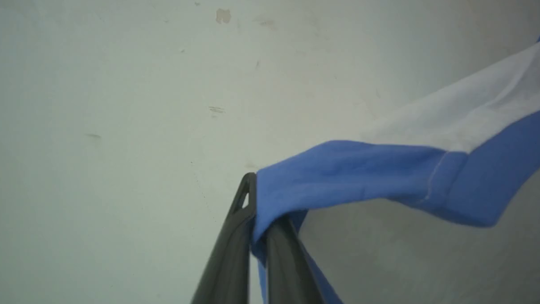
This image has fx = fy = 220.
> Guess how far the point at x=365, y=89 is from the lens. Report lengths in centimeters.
24.5 centimeters.
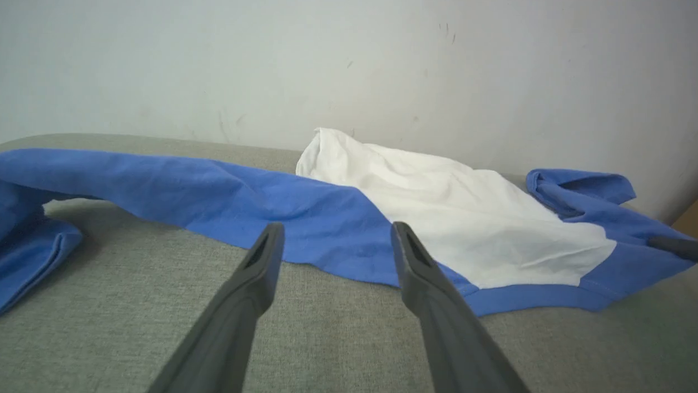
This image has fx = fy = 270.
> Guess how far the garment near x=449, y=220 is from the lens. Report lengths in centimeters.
25.1 centimeters.
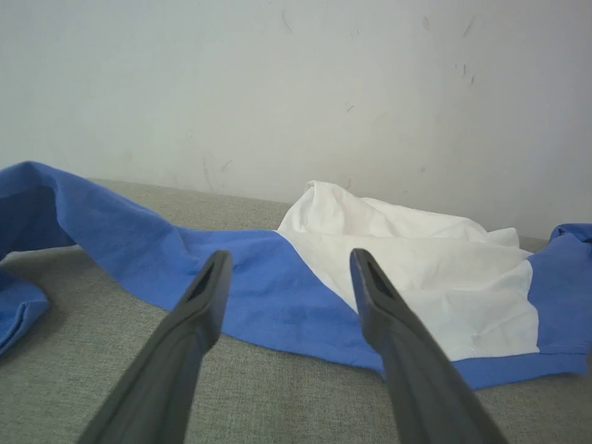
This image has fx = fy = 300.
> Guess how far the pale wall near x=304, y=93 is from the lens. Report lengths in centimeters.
48.4 centimeters.
